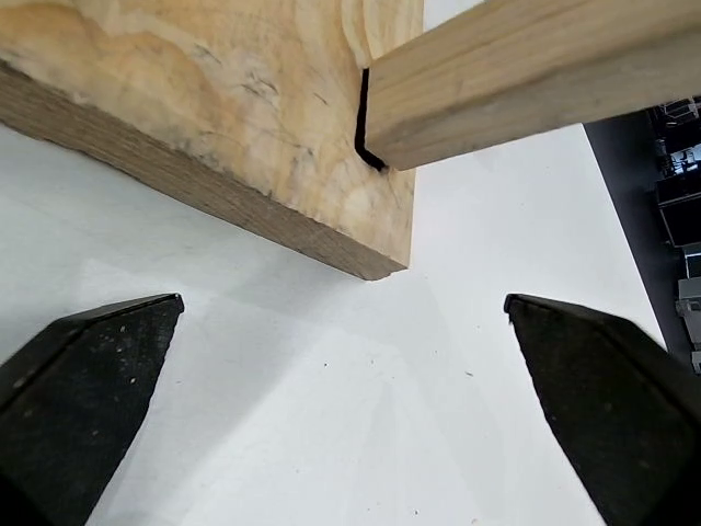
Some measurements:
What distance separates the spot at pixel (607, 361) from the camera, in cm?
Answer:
Approx. 6.0 centimeters
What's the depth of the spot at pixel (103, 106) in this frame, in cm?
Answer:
Approx. 6.6 centimeters
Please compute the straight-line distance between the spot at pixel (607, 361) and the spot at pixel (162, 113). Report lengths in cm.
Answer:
Approx. 10.2 centimeters
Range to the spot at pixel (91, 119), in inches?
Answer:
Approx. 2.7 inches
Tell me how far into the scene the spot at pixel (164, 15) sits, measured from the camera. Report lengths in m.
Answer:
Approx. 0.075 meters
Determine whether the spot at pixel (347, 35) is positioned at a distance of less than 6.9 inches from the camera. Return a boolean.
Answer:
True
